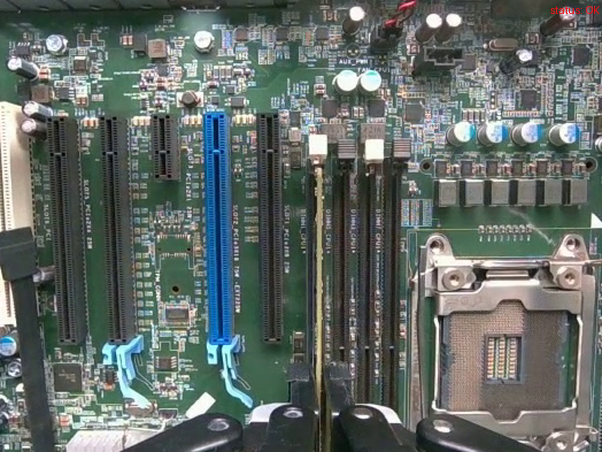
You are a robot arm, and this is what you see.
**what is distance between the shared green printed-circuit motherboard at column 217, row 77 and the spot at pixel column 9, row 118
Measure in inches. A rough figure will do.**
3 in

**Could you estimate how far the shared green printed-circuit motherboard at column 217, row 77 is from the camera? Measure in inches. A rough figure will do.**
7 in

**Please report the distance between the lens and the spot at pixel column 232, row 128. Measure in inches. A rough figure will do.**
7 in

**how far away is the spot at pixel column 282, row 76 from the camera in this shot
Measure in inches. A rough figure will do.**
7 in

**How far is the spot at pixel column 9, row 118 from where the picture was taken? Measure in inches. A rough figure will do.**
7 in

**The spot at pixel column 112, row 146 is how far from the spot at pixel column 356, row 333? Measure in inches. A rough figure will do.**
5 in

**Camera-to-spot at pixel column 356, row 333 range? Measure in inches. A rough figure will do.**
7 in

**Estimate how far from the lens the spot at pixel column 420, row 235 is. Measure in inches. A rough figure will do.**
7 in

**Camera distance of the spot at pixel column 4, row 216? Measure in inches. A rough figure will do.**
7 in

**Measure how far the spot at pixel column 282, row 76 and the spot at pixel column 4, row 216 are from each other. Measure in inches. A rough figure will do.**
5 in

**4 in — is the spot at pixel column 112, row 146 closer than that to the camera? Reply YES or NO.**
NO

